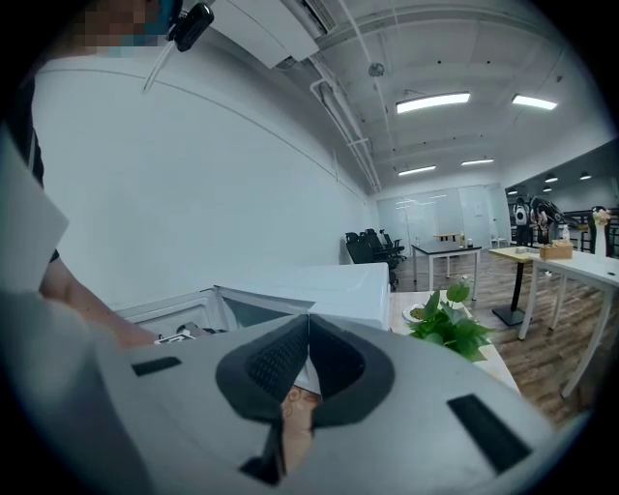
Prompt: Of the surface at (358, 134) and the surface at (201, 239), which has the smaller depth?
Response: the surface at (201, 239)

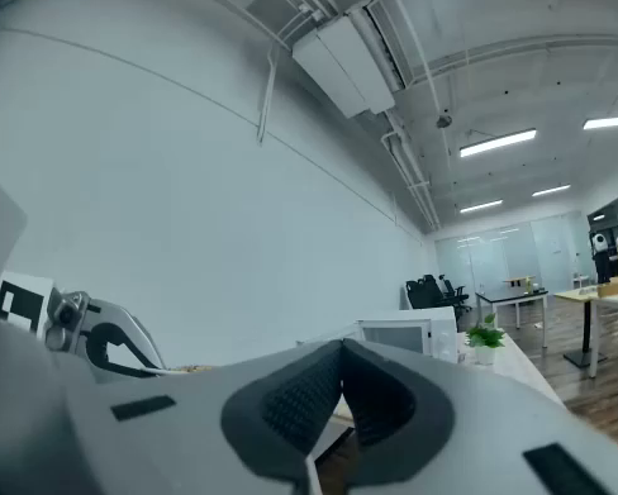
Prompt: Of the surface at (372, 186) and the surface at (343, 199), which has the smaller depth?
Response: the surface at (343, 199)

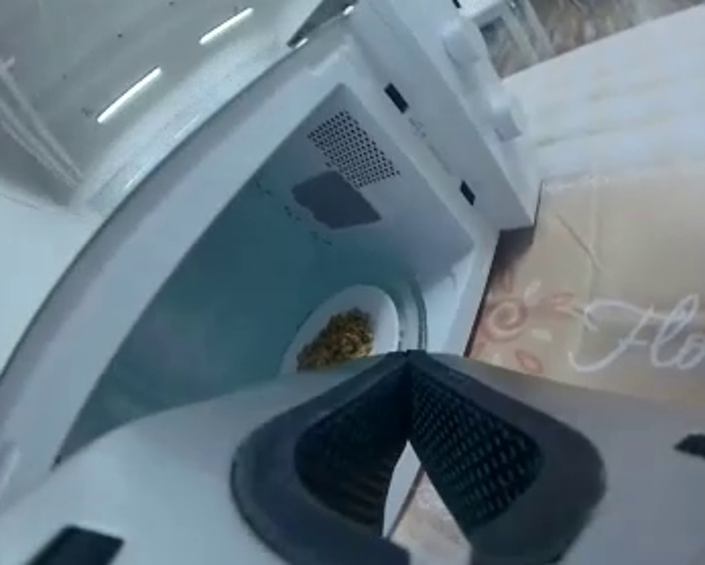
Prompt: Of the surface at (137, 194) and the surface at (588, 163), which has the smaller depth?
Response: the surface at (137, 194)

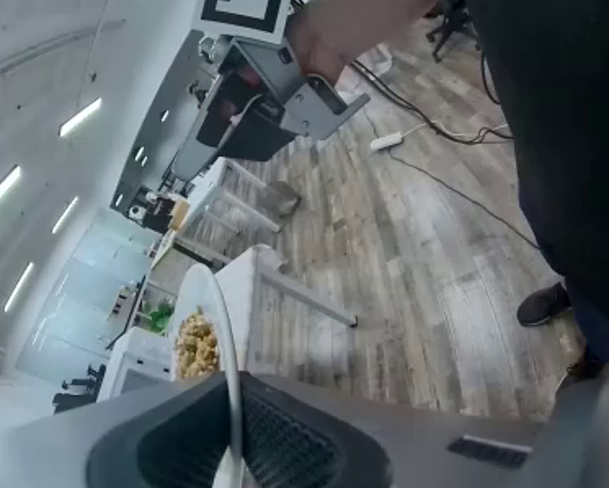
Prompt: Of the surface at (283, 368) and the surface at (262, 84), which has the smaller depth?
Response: the surface at (262, 84)

